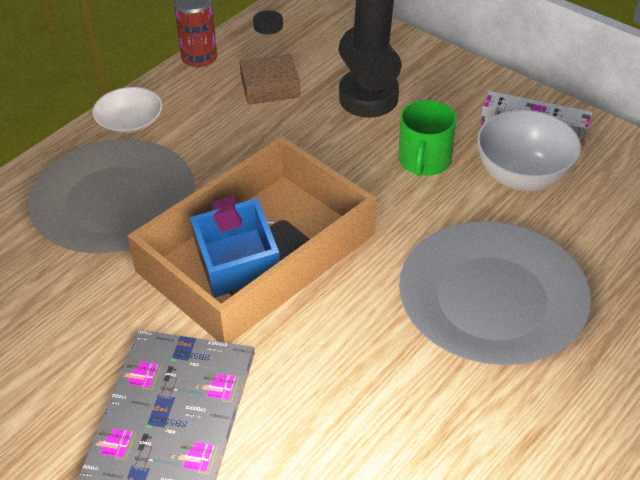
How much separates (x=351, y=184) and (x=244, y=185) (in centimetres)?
17.2

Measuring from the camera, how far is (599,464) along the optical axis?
4.050 feet

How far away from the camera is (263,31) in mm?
1872

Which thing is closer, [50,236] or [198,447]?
[198,447]

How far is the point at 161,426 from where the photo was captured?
4.152ft

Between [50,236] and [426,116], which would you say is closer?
[50,236]

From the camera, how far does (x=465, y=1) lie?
1.796m

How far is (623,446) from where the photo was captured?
1251 millimetres

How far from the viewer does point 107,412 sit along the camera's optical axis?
4.204 ft

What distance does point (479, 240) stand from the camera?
1.483m

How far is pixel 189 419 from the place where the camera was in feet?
4.174

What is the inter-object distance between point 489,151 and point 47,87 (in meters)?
1.797

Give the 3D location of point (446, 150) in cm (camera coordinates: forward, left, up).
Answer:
(157.6, -19.9, 14.0)

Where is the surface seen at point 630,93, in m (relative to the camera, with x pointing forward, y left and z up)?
(1.675, -0.518, 0.244)

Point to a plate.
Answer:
(495, 293)

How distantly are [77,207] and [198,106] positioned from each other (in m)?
0.301

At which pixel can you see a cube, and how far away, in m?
(226,214), 1.422 m

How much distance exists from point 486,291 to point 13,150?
1788 mm

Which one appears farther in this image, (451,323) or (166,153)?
(166,153)
